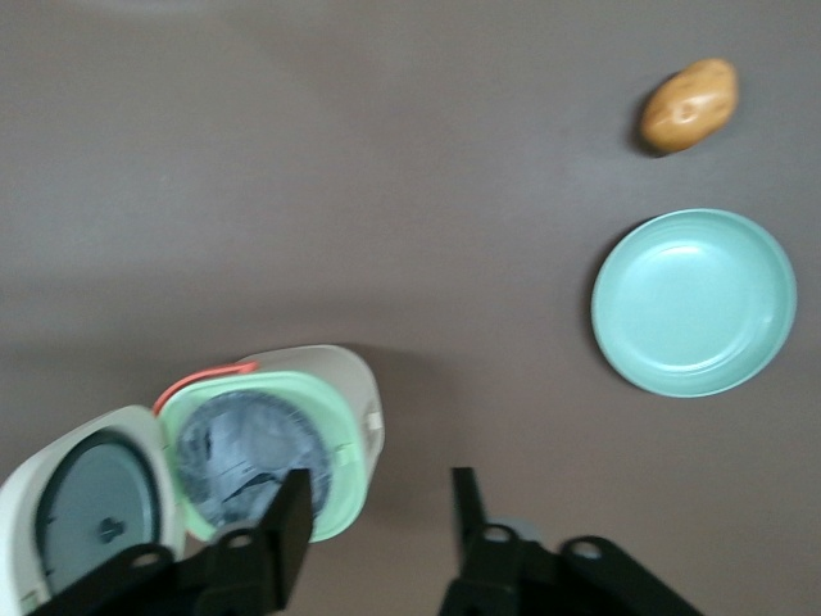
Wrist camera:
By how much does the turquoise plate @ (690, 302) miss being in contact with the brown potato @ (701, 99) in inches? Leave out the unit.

2.3

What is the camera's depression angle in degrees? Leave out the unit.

80

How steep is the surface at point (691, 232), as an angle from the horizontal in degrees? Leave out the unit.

14

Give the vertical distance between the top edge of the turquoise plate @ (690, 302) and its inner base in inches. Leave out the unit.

0.6

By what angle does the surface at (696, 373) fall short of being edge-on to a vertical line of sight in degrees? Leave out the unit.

74

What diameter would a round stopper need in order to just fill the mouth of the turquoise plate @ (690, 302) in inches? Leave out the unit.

7.4

